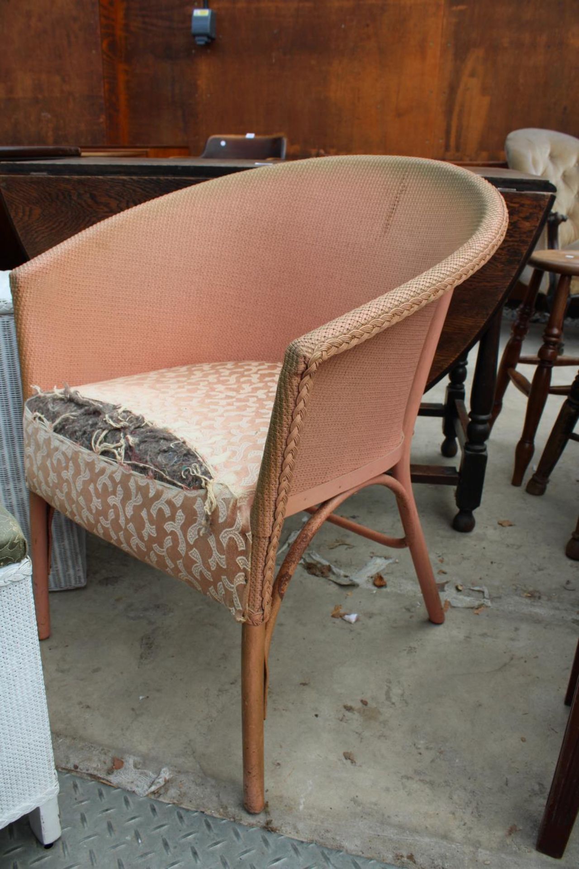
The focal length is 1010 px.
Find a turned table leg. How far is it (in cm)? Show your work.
Position in the image: (478, 427)
Endpoints: (462, 530), (497, 311)
Apparent size = √((497 - 462)² + (530 - 311)²) = 222 px
Physical size ≈ 56.6 cm
Distance from the camera = focal length × physical size / apparent size = 1010 × 56.6 / 222 = 257.5 cm
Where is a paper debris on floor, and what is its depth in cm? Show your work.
Position in the image: (137, 777)
Endpoints: (107, 771), (166, 783)
Apparent size = √((166 - 107)² + (783 - 771)²) = 60 px
Physical size ≈ 10.7 cm
Distance from the camera = focal length × physical size / apparent size = 1010 × 10.7 / 60 = 180.1 cm
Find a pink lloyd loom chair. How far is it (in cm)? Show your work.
Position in the image: (241, 375)
Endpoints: (43, 636), (403, 162)
Apparent size = √((403 - 43)² + (636 - 162)²) = 595 px
Physical size ≈ 113.4 cm
Distance from the camera = focal length × physical size / apparent size = 1010 × 113.4 / 595 = 192.5 cm
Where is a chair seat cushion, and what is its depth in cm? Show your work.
Position in the image: (160, 466)
Endpoints: (24, 410), (252, 500)
Apparent size = √((252 - 24)² + (500 - 410)²) = 245 px
Physical size ≈ 42.2 cm
Distance from the camera = focal length × physical size / apparent size = 1010 × 42.2 / 245 = 174.0 cm
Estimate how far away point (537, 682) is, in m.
2.044
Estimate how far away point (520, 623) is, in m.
2.235
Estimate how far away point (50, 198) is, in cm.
262.4
